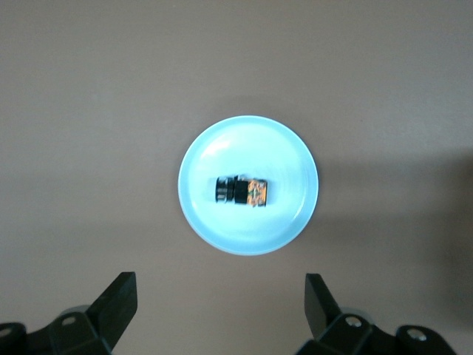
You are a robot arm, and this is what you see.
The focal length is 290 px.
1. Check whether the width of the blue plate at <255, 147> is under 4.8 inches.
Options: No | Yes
No
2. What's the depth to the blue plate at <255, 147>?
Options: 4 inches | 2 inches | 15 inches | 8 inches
15 inches
